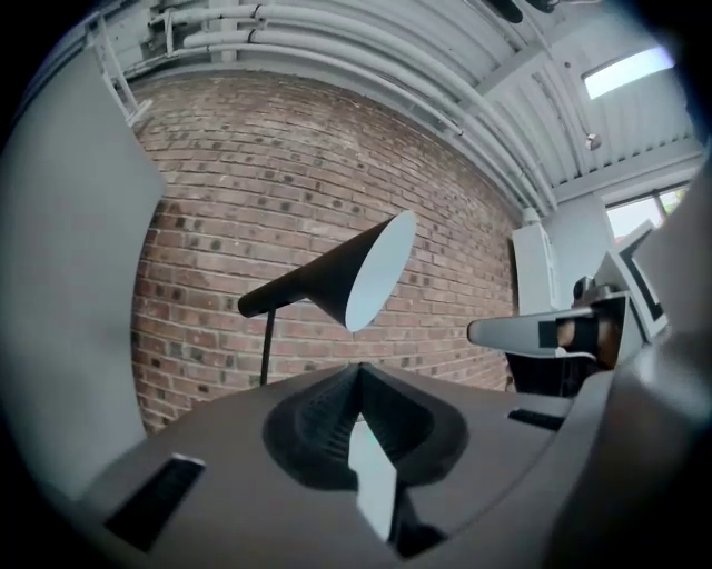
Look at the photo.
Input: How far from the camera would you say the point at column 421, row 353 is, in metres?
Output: about 0.669 metres
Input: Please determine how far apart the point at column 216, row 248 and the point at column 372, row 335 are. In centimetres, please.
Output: about 59.5 centimetres
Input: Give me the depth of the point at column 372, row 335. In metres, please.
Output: about 0.592 metres
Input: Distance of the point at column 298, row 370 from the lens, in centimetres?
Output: about 48.3 centimetres
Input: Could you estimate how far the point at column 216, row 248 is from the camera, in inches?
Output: about 16.6 inches
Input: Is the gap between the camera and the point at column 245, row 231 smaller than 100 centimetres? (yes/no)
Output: yes
